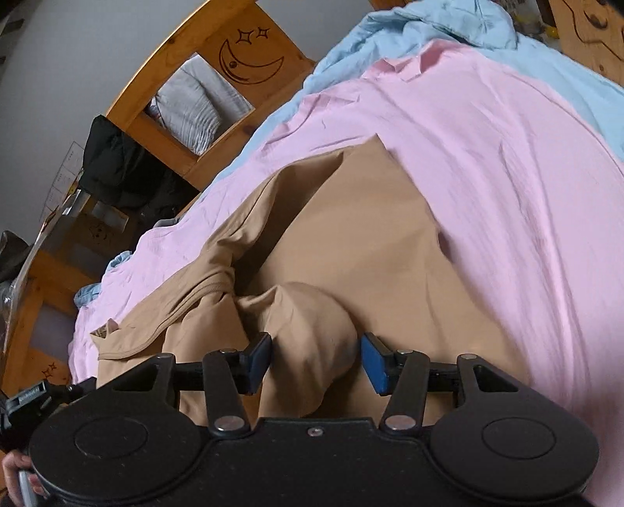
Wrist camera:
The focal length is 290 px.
Tell me how far into the scene the spot at pixel [186, 117] sits, measured from the camera. Report lengths in mm. Reply in plain English.
Answer: The camera is separated from the spot at pixel [186, 117] by 690 millimetres.
If I drew a straight line from the spot at pixel [224, 283] to the spot at pixel [489, 306], how long would it be in mm? Reply in plain English.
Answer: The real-world distance between the spot at pixel [224, 283] and the spot at pixel [489, 306] is approximately 152 millimetres.
For the log: distance between the spot at pixel [133, 178] and the spot at pixel [379, 32] in mm? Reply in plain English.
Answer: From the spot at pixel [133, 178] to the spot at pixel [379, 32] it is 693 millimetres.
Looking at this photo, is the spot at pixel [87, 158] or the spot at pixel [224, 283] farther from where the picture was taken? Reply in plain English.
Answer: Between the spot at pixel [87, 158] and the spot at pixel [224, 283], the one lying at greater depth is the spot at pixel [87, 158].
Which has the larger distance to the camera, the spot at pixel [444, 162] or the spot at pixel [489, 306]? Reply in plain English.
Answer: Between the spot at pixel [444, 162] and the spot at pixel [489, 306], the object deeper in the scene is the spot at pixel [444, 162].
Tell me the distance from the viewpoint to the spot at pixel [379, 32]. Report lengths in mm. Reply in plain English.
Answer: Relative to the camera, the spot at pixel [379, 32] sits at a depth of 305 millimetres.
What distance separates the spot at pixel [186, 117] from the spot at pixel [87, 158] in mm? Reply in plain English.
Answer: distance from the spot at pixel [186, 117] to the spot at pixel [87, 158] is roughly 339 millimetres
